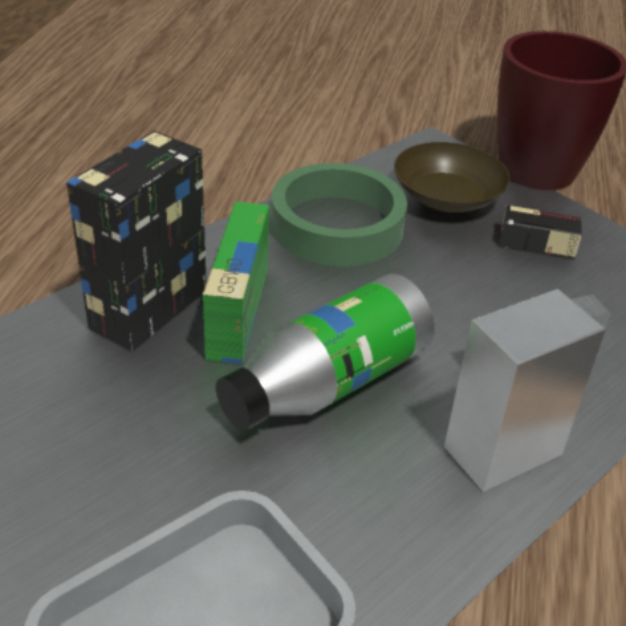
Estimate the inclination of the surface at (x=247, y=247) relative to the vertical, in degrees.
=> 89 degrees.
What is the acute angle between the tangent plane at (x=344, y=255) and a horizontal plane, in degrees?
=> 90 degrees.
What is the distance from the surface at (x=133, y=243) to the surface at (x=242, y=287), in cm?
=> 6 centimetres.
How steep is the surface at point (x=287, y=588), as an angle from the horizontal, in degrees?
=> 0 degrees.
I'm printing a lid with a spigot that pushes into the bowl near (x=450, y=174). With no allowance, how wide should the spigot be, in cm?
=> 8 centimetres.
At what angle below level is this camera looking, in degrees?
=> 40 degrees.
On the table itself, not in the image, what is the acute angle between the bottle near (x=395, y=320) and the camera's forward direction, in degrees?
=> 48 degrees.
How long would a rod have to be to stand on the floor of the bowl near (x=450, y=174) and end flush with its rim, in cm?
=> 2 centimetres.
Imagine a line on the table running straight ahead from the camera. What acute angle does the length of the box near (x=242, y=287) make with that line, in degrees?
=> 4 degrees.
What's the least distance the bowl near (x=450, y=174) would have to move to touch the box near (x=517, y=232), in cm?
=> 1 centimetre.
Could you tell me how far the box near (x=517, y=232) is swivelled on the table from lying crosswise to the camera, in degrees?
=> 13 degrees.
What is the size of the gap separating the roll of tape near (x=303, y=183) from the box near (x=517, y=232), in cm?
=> 7 centimetres.
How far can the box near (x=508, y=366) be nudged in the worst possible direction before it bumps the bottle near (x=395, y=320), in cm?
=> 5 centimetres.
